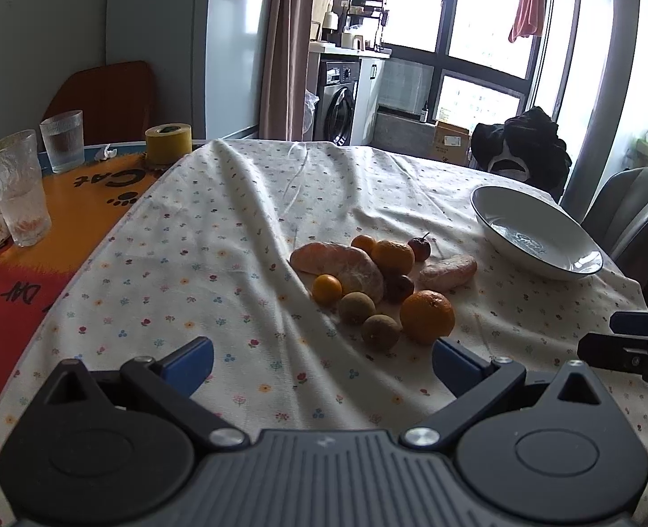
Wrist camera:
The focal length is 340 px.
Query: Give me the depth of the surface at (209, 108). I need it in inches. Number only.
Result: 35.8
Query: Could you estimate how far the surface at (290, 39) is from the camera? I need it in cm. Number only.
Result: 106.0
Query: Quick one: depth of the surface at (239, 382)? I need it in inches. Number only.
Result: 8.0
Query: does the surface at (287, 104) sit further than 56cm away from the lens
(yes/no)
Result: Yes
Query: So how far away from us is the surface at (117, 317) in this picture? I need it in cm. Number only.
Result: 22.6
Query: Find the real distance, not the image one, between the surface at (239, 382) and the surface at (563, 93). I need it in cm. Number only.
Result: 218.0
